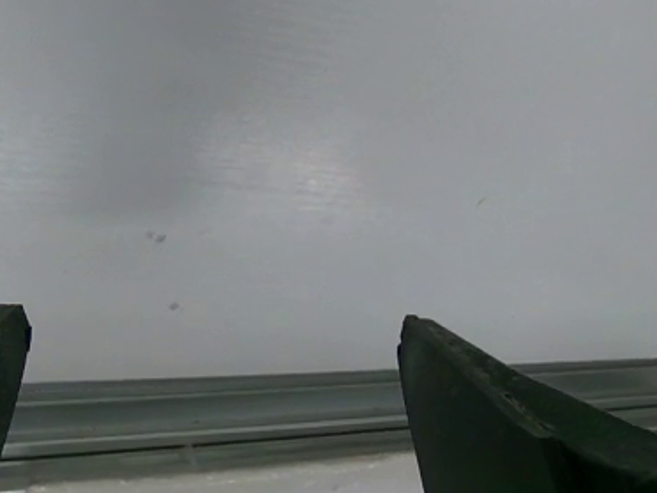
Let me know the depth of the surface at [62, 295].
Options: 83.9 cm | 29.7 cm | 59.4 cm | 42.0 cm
29.7 cm

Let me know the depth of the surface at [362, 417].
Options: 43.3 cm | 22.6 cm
43.3 cm

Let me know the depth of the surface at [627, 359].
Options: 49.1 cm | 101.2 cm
49.1 cm

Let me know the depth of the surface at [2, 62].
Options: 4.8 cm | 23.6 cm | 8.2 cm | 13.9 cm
23.6 cm

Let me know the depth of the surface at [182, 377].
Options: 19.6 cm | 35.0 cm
35.0 cm

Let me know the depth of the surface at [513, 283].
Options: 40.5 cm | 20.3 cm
40.5 cm

